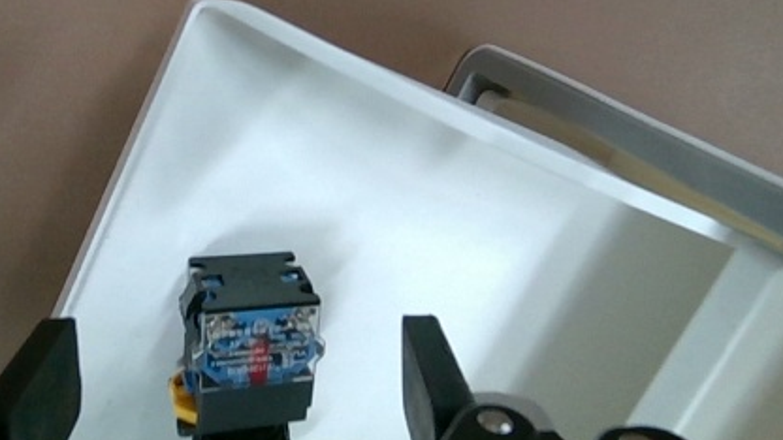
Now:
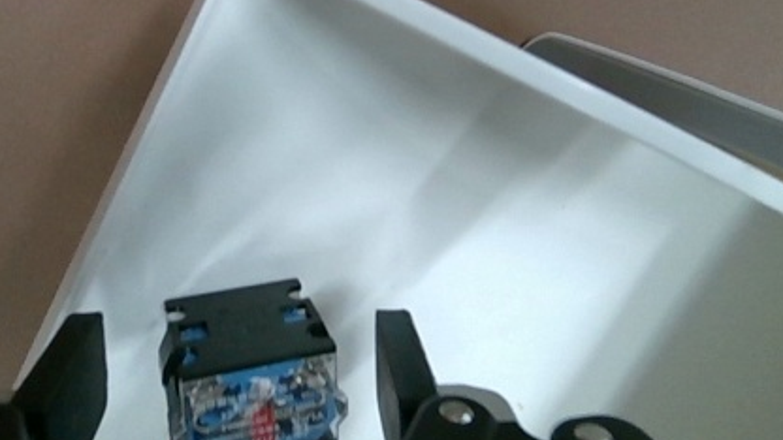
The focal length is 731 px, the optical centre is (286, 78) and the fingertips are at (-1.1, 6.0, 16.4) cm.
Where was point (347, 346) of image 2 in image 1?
[328, 302]
